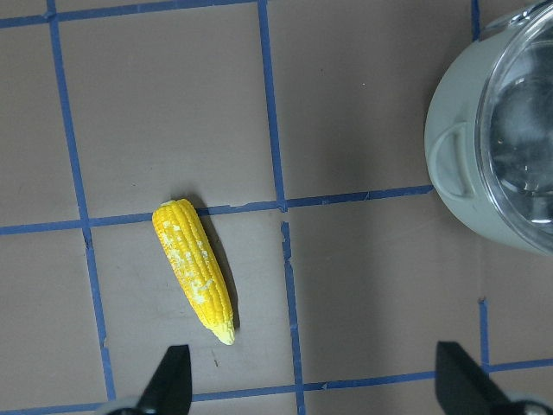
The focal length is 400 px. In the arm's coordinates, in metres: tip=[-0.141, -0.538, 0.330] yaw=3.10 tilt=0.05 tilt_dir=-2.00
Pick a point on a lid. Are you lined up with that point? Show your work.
Lid: pixel (515, 112)
Where the gripper would land: (286, 237)
Gap right in the image ≈ 0.248 m
Gap up in the image ≈ 0.137 m
Image right, in the arm's axes = (cos(yaw), sin(yaw)) = (cos(3.10), sin(3.10)) = (-0.999, 0.042)
Image up, in the arm's axes = (-sin(yaw), cos(yaw)) = (-0.042, -0.999)
Move = gap right × image right + gap up × image up = 0.248 × (-0.999, 0.042) + 0.137 × (-0.042, -0.999) = (-0.254, -0.126) m
New position = tip + move = (-0.141, -0.538) + (-0.254, -0.126) = (-0.395, -0.664) m
Length of the move = √((-0.254)² + (-0.126)²) = 0.284 m
Lined up (within 0.02 m)? 0.284 ≥ 0.02, so no
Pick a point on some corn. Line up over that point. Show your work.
Corn: pixel (177, 225)
Where the gripper would land: (286, 237)
Gap right in the image ≈ -0.121 m
Gap up in the image ≈ 0.023 m
Image right, in the arm's axes = (cos(yaw), sin(yaw)) = (cos(3.10), sin(3.10)) = (-0.999, 0.042)
Image up, in the arm's axes = (-sin(yaw), cos(yaw)) = (-0.042, -0.999)
Move = gap right × image right + gap up × image up = -0.121 × (-0.999, 0.042) + 0.023 × (-0.042, -0.999) = (0.120, -0.028) m
New position = tip + move = (-0.141, -0.538) + (0.120, -0.028) = (-0.021, -0.566) m
Length of the move = √(0.120² + (-0.028)²) = 0.123 m
Lined up already (within 0.02 m)? 0.123 ≥ 0.02, so no
